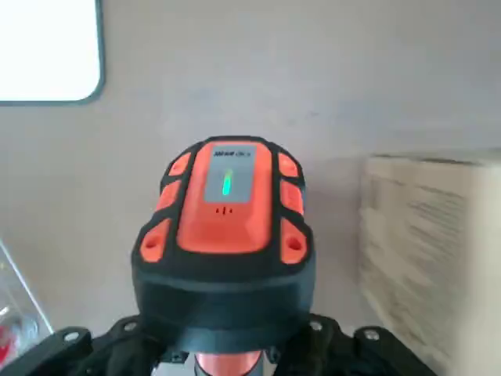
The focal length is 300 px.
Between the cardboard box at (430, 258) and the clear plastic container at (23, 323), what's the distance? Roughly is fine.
~566 mm
